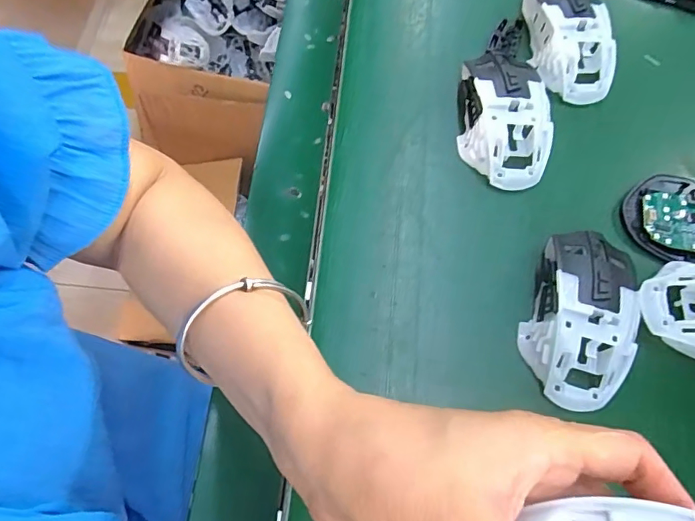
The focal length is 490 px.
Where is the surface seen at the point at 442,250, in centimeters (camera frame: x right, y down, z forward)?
(6.7, -0.7, 34.6)

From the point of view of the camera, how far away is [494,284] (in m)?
0.34

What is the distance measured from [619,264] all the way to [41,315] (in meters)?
0.33

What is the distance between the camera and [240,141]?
832 millimetres

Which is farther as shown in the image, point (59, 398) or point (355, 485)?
point (59, 398)

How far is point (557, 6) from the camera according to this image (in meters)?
0.39

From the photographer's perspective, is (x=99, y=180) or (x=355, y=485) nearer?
(x=355, y=485)

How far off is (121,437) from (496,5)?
48.6cm

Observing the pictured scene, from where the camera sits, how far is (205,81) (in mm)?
820

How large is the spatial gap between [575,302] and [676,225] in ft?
0.39

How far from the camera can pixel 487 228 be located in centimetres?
35.4

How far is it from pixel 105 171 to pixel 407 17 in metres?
0.30

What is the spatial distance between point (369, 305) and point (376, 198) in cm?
8.2

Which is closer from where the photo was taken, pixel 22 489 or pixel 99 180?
pixel 22 489

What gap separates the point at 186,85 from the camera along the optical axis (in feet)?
2.72

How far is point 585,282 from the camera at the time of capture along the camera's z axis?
30.2 centimetres

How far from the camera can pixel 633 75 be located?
485 mm

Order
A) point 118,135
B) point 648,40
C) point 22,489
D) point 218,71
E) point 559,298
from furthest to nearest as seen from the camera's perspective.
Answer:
point 218,71 > point 648,40 > point 559,298 > point 118,135 > point 22,489

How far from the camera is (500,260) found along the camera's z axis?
1.123 feet

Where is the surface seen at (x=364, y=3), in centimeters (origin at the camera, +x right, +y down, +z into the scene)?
(1.5, -23.0, 43.9)

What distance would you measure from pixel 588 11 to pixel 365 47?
0.18m

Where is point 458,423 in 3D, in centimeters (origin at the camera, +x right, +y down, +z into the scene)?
(3.7, 5.4, 16.2)

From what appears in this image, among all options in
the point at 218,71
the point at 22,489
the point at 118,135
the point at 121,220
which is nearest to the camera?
the point at 22,489
